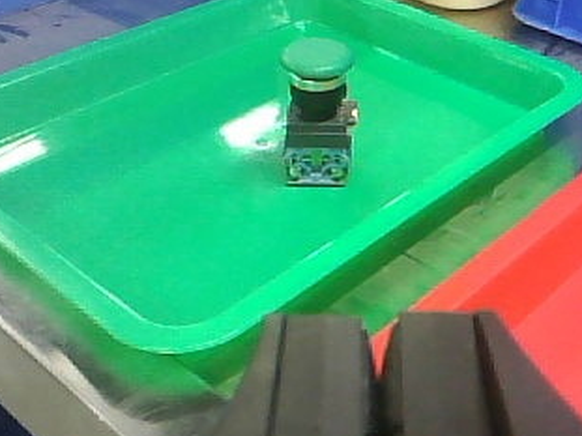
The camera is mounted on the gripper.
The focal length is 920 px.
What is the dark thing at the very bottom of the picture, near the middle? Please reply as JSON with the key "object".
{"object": "gripper fingers"}
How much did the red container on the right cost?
The photo can't tell me that.
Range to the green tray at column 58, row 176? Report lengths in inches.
20.1
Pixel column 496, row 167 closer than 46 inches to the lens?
Yes
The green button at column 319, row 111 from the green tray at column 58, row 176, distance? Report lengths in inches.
5.8
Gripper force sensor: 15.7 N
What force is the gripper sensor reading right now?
15.7 N
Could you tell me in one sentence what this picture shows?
A green push button with a dark body sits in a shiny green tray, with part of a red container to the right and dark gripper fingers at the bottom edge.
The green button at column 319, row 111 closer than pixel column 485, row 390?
No
